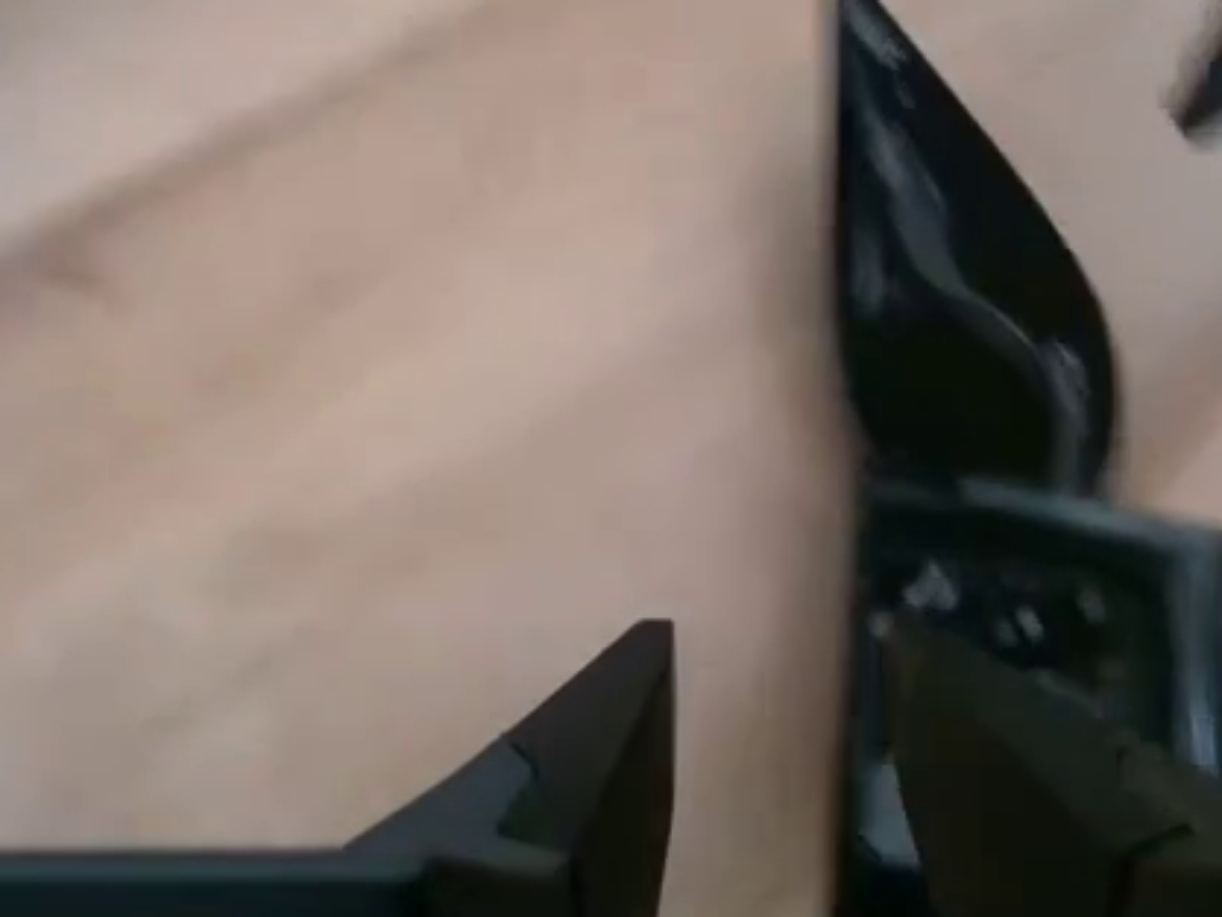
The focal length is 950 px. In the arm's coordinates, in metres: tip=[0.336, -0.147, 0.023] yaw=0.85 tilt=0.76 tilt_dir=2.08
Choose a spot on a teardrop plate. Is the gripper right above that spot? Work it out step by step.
Teardrop plate: at (959, 291)
Spot straight below the gripper: (714, 706)
Error right in the image ≈ 0.036 m
Error up in the image ≈ 0.065 m
Image right, in the arm's axes = (cos(yaw), sin(yaw)) = (cos(0.85), sin(0.85)) = (0.660, 0.751)
Image up, in the arm's axes = (-sin(yaw), cos(yaw)) = (-0.751, 0.660)
Move = error right × image right + error up × image up = 0.036 × (0.660, 0.751) + 0.065 × (-0.751, 0.660) = (-0.025, 0.070) m
Target = tip + move = (0.336, -0.147) + (-0.025, 0.070) = (0.311, -0.077) m
Distance to move = √((-0.025)² + 0.070²) = 0.074 m
Lined up (within 0.02 m)? 0.074 ≥ 0.02, so no
